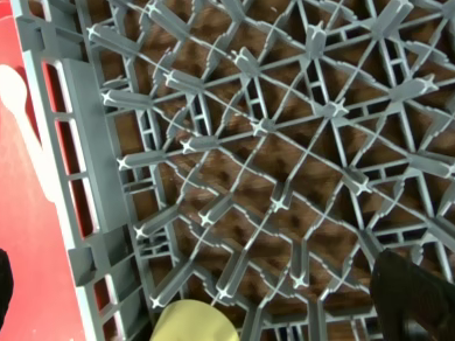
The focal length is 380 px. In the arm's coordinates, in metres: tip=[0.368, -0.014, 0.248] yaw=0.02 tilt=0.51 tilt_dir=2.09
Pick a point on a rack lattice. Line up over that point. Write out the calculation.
Rack lattice: pixel (289, 96)
Going straight down, the gripper lands at: (264, 173)
Error right in the image ≈ 0.021 m
Error up in the image ≈ 0.068 m
Image right, in the arm's axes = (cos(yaw), sin(yaw)) = (cos(0.02), sin(0.02)) = (1.000, 0.020)
Image up, in the arm's axes = (-sin(yaw), cos(yaw)) = (-0.020, 1.000)
Move = error right × image right + error up × image up = 0.021 × (1.000, 0.020) + 0.068 × (-0.020, 1.000) = (0.020, 0.068) m
Target = tip + move = (0.368, -0.014) + (0.020, 0.068) = (0.388, 0.054) m
Distance to move = √(0.020² + 0.068²) = 0.071 m
Already lined up (within 0.02 m)? 0.071 ≥ 0.02, so no
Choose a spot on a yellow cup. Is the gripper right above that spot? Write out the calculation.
Yellow cup: pixel (194, 322)
Going straight down, the gripper lands at: (264, 173)
Error right in the image ≈ -0.053 m
Error up in the image ≈ -0.121 m
Image right, in the arm's axes = (cos(yaw), sin(yaw)) = (cos(0.02), sin(0.02)) = (1.000, 0.020)
Image up, in the arm's axes = (-sin(yaw), cos(yaw)) = (-0.020, 1.000)
Move = error right × image right + error up × image up = -0.053 × (1.000, 0.020) + (-0.121) × (-0.020, 1.000) = (-0.051, -0.122) m
Target = tip + move = (0.368, -0.014) + (-0.051, -0.122) = (0.317, -0.136) m
Distance to move = √((-0.051)² + (-0.122)²) = 0.132 m
Lined up (within 0.02 m)? 0.132 ≥ 0.02, so no
